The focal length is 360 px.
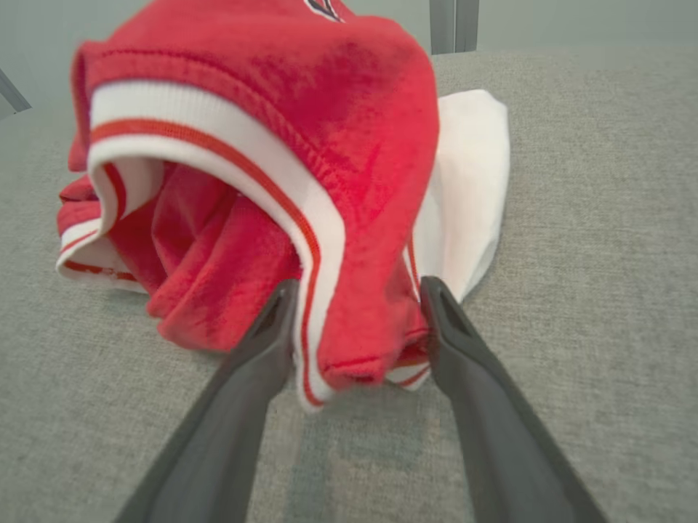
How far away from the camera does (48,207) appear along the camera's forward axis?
23.2 cm

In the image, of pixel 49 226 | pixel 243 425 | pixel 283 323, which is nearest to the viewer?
pixel 243 425

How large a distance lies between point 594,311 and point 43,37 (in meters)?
1.02

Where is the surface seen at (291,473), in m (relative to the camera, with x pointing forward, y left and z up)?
(0.107, 0.017, -0.064)

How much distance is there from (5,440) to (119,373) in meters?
0.05

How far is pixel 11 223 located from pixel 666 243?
36.2cm

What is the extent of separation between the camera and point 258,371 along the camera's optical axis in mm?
78

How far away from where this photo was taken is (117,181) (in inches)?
3.61

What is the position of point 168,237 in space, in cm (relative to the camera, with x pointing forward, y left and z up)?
(10.9, 5.6, 0.7)

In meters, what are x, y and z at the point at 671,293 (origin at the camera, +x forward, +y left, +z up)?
(0.119, -0.110, -0.011)

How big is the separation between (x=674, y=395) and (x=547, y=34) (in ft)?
2.02

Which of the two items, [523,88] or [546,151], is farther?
[523,88]

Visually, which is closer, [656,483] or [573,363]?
[656,483]

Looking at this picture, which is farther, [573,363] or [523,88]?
[523,88]

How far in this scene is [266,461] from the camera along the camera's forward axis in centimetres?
11.1

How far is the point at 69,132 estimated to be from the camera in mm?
323

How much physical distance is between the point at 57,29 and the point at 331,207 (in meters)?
0.93

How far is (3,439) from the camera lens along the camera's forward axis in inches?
5.24

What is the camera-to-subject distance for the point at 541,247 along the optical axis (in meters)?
0.14

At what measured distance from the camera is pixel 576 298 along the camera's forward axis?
124 millimetres

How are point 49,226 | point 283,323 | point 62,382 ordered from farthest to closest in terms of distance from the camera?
point 49,226, point 62,382, point 283,323

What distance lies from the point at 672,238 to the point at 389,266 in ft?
0.41

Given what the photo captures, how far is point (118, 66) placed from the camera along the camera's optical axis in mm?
78
